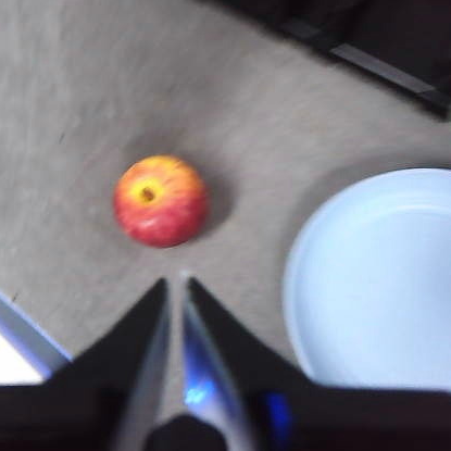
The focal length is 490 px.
Seen from the wrist camera, the blue plate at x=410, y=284 is offset from the fingertips by 17.1 centimeters to the right.
The straight-line distance between the gripper tips and the apple is 23.6 centimeters.
Counting only the direction the gripper points, the blue plate is ahead of the jaw tips by 20.0 centimeters.
